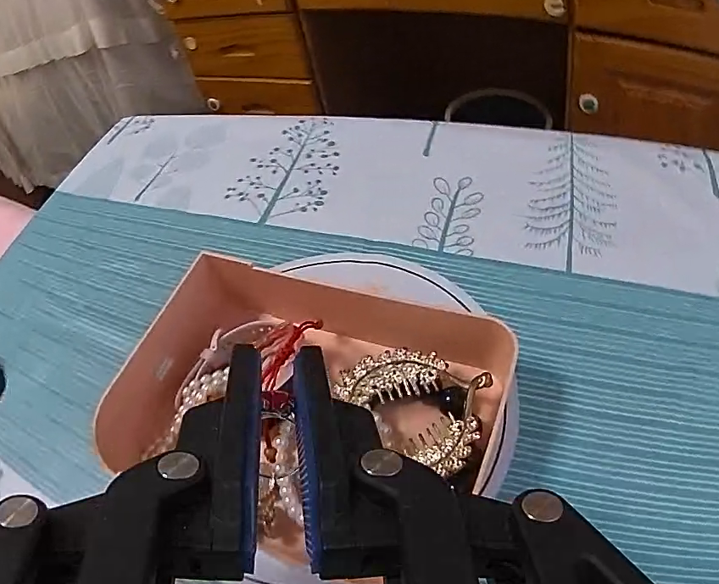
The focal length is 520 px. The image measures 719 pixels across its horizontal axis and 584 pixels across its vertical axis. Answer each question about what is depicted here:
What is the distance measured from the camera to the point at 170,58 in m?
1.093

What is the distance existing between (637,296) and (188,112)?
1185mm

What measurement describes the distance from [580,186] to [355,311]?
0.188m

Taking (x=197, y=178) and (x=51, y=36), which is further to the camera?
(x=51, y=36)

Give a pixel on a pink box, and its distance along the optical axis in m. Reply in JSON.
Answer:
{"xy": [157, 359], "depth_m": 0.258}

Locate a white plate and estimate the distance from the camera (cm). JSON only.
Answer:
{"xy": [420, 274], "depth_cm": 31.1}

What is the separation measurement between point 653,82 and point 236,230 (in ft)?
2.339

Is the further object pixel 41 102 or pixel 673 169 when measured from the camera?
pixel 41 102

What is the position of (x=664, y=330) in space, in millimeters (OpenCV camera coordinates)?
(174, 26, 258)

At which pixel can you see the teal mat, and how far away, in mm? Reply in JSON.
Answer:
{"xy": [674, 402], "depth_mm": 232}

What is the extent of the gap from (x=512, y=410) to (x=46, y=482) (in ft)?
0.866

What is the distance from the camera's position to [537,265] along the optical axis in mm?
300

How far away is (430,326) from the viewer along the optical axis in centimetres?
25.0

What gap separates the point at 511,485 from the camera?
0.227 metres

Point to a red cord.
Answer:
(292, 338)

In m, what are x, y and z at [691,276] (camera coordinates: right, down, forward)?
(0.207, -0.003, 0.274)

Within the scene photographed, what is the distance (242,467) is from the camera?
0.258 ft

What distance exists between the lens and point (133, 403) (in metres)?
0.244

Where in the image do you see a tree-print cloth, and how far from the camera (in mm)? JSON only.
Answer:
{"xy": [504, 180], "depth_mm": 347}

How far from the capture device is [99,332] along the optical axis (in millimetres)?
321

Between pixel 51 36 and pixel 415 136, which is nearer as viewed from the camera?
pixel 415 136

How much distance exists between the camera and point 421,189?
0.355 meters
